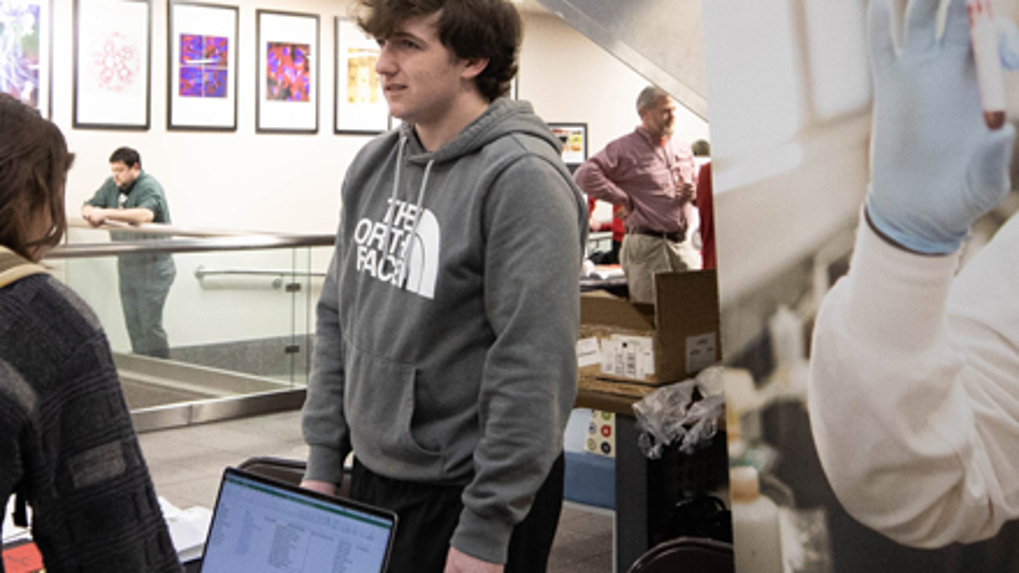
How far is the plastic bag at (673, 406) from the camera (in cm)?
382.2
